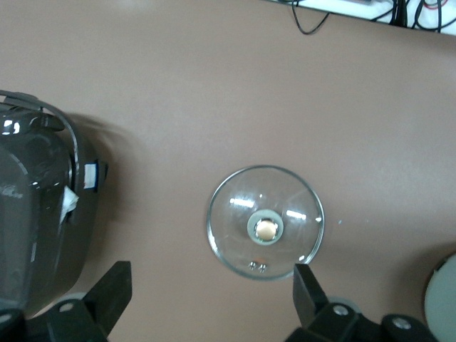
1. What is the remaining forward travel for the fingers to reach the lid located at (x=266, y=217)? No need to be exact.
Approx. 36 centimetres.
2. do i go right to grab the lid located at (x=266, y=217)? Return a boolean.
True
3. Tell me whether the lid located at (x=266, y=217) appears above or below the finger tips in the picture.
Above.
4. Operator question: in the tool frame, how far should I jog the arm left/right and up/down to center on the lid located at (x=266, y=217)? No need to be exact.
Right 8 centimetres, down 5 centimetres.
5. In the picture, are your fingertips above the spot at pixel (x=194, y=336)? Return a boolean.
True.
